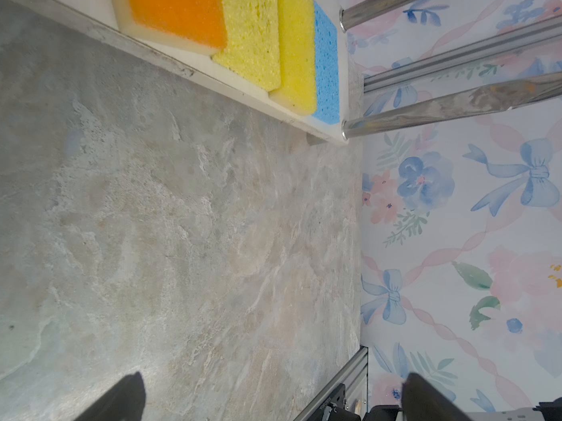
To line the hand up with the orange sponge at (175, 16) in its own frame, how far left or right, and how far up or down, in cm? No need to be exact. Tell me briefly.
Go 6 cm to the left and 12 cm up.
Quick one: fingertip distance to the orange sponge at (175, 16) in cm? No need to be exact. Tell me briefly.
Approximately 19 cm.
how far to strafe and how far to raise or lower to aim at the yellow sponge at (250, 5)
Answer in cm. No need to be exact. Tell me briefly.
Slide 1 cm to the left and 15 cm up.
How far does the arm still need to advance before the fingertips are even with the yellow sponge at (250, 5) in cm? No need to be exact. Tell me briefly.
Something like 22 cm.
